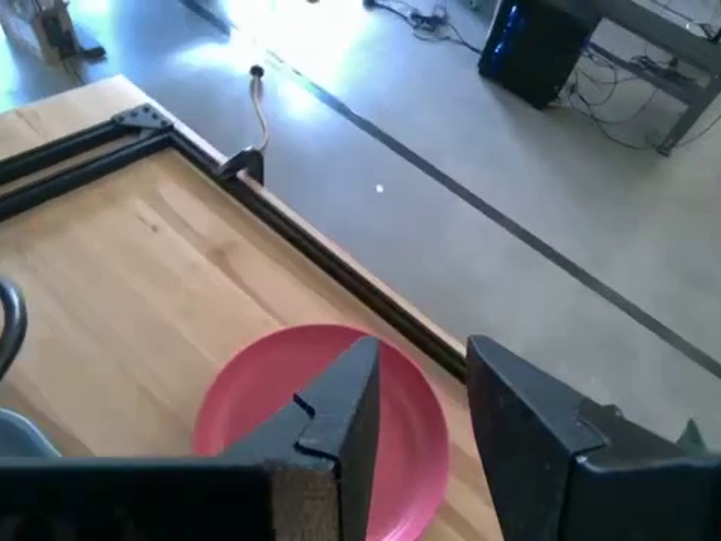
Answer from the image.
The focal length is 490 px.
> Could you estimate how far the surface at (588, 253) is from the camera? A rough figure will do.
2.0 metres
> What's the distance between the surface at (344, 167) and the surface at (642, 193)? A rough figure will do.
1.5 metres
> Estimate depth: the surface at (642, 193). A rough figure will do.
2.4 metres
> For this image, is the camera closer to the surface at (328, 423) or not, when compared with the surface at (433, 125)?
yes
